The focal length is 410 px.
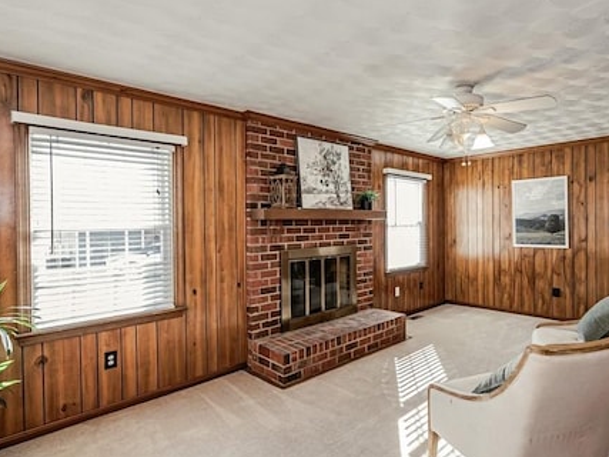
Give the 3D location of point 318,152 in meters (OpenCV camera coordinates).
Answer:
(0.17, -0.79, 4.29)

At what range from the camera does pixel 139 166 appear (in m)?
3.24

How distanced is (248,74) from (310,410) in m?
2.35

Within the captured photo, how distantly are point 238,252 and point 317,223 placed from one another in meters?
0.94

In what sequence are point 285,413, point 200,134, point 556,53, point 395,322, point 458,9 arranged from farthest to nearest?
point 395,322 > point 200,134 > point 285,413 > point 556,53 > point 458,9

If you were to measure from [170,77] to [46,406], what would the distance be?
7.50ft

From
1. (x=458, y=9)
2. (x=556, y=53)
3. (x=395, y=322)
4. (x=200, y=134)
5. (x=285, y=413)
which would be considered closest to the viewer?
(x=458, y=9)

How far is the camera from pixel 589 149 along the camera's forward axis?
15.5 ft

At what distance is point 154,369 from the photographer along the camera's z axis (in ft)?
10.8

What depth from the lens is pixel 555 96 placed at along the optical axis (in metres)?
3.05

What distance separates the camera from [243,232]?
382cm

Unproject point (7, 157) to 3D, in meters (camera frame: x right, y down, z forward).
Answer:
(-1.78, -0.42, 2.72)

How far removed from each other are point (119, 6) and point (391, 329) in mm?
3560

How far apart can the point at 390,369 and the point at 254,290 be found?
1413 millimetres

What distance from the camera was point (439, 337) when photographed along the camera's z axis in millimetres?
4474

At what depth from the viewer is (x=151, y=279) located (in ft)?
10.9

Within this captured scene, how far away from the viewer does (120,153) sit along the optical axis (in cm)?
315

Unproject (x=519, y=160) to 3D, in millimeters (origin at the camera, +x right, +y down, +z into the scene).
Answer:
(2968, -928, 5369)

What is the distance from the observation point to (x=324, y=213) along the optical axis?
4129 mm

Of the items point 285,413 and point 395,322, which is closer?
point 285,413

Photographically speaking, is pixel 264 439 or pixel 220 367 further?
pixel 220 367

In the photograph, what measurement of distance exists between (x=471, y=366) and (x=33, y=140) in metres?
3.76

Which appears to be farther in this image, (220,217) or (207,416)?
(220,217)
